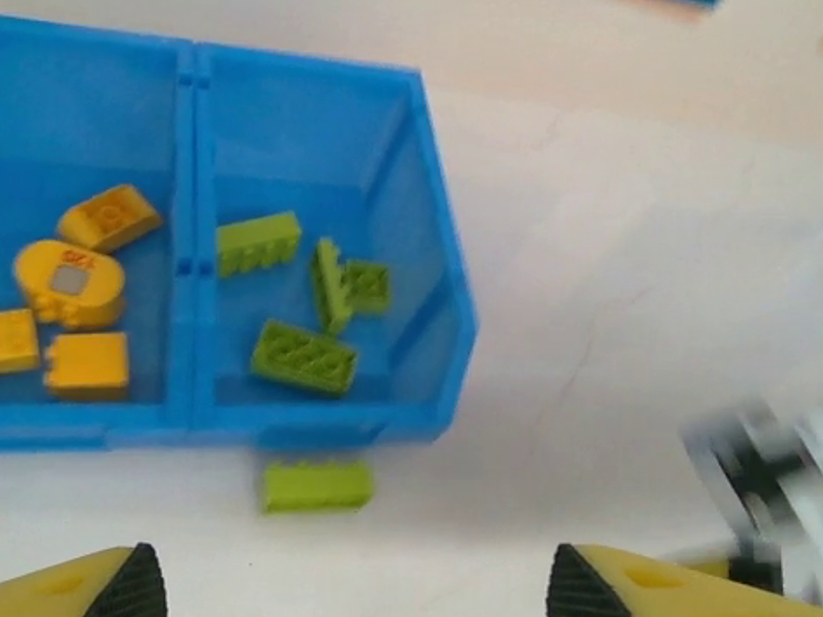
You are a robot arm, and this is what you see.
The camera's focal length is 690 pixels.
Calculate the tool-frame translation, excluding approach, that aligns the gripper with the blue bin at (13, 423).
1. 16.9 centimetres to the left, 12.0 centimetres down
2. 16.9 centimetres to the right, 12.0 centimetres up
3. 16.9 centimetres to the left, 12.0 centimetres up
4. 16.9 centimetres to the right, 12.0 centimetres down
1.
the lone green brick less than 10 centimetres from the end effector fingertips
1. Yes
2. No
2.
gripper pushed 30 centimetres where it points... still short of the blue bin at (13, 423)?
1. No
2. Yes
1.
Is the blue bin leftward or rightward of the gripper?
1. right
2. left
2.
